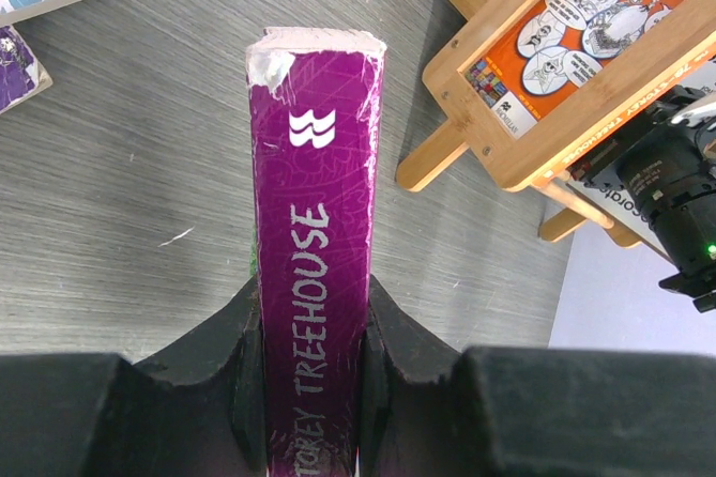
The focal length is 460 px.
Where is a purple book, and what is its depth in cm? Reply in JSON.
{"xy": [315, 67], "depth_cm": 7.5}
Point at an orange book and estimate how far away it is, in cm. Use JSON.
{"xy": [611, 0], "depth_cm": 32.3}
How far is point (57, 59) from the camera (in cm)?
23.2
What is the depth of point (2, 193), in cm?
22.4
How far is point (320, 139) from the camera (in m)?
0.080
